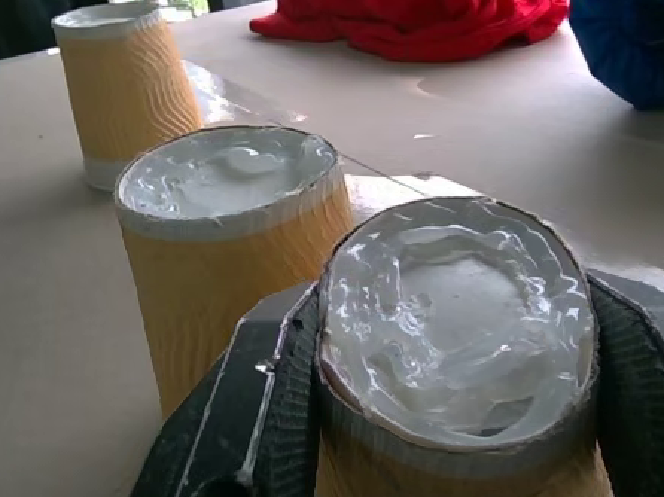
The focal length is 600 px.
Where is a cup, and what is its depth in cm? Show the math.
Pixel: (134, 101)
Opposite edges: (71, 105), (188, 79)
Size in pixels = √((188 − 71)² + (105 − 79)²) = 120 px
True size ≈ 5.7 cm
Depth = focal length × true size / size in pixels = 600 × 5.7 / 120 = 28.5 cm
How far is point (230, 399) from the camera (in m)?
0.068
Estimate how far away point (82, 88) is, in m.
0.280
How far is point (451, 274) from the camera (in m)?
0.099
